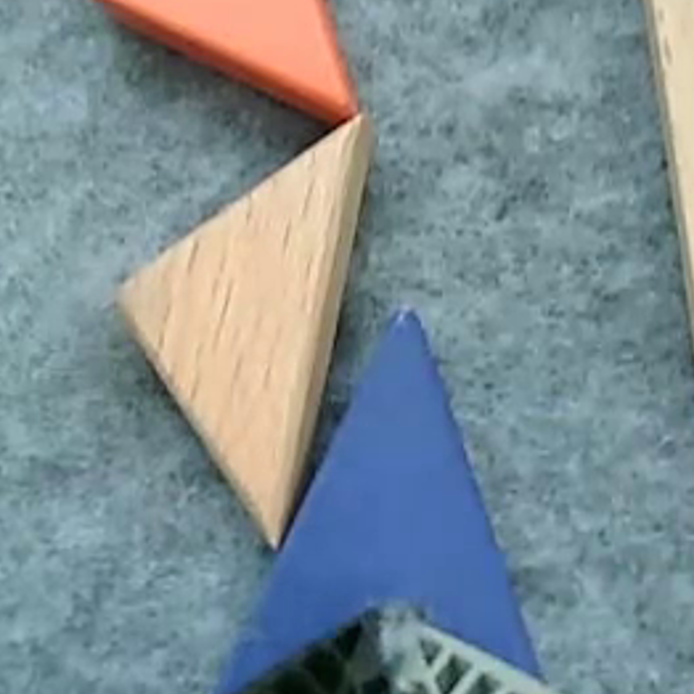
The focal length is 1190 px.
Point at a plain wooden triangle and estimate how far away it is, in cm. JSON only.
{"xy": [231, 311], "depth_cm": 13.1}
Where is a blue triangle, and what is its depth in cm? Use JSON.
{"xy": [390, 528], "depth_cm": 12.9}
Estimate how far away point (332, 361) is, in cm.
13.9
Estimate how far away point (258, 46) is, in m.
0.13
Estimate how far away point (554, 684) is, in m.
0.13
